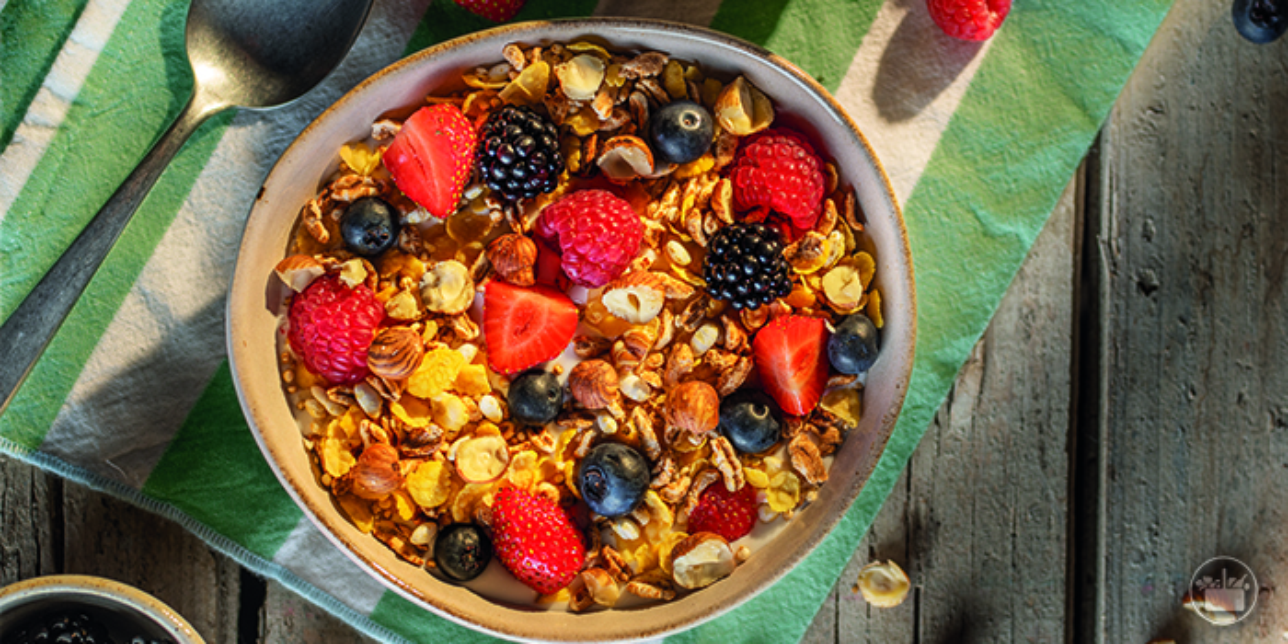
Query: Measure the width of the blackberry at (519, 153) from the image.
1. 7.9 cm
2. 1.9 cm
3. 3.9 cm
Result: 2
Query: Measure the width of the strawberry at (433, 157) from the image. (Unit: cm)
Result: 2.0 cm
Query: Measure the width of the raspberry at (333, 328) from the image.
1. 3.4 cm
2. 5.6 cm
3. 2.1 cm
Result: 3
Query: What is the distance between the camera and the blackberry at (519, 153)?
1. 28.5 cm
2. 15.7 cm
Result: 1
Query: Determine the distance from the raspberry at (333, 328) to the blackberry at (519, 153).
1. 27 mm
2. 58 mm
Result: 2
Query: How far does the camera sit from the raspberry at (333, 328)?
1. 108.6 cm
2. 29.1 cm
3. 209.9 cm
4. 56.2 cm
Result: 2
